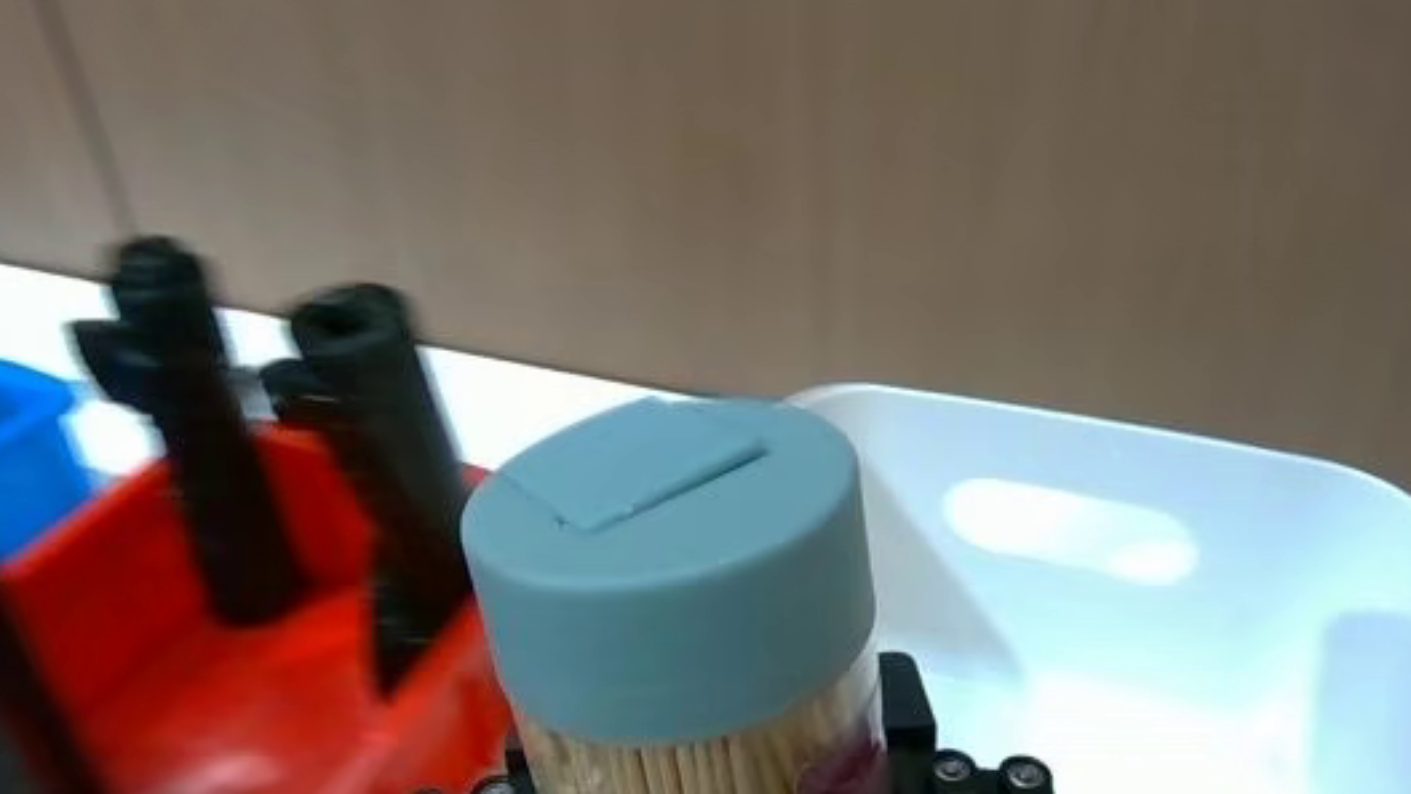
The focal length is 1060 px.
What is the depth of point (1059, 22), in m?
0.401
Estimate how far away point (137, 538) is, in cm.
40.4
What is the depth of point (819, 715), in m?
0.113
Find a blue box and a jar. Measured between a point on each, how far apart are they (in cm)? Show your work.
Blue box: pixel (6, 466), depth ≈ 44.1 cm
Jar: pixel (672, 557), depth ≈ 10.5 cm
Offset across the image ≈ 28.8 cm
Depth offset = 44.1 - 10.5 = 33.6 cm
Total distance = √(offset across the image² + depth offset²) = √(28.8² + 33.6²) = 44.3 cm
